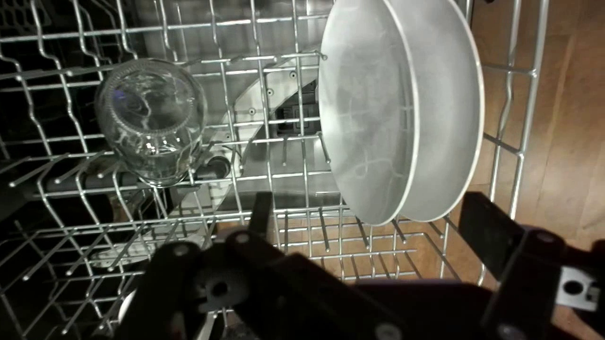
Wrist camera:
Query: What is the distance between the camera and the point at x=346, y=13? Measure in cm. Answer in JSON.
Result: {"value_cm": 29.1}
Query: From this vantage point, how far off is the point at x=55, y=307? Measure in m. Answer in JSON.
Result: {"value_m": 0.460}
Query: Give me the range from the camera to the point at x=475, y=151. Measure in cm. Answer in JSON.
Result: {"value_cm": 21.7}
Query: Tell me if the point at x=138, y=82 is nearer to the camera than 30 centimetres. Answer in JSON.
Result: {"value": true}
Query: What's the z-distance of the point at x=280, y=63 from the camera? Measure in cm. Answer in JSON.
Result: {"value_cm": 39.1}
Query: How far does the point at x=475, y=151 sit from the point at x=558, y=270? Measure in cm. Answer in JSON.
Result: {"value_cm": 13.7}
